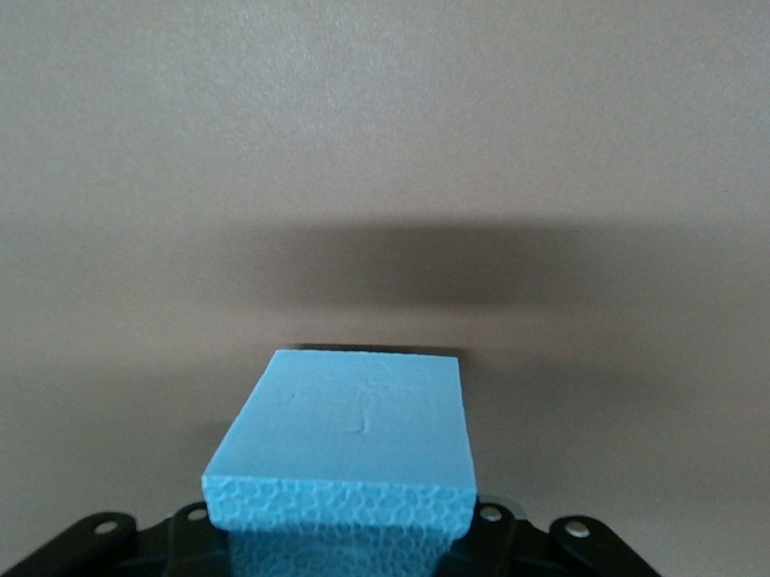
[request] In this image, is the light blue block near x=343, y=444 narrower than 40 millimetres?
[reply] no
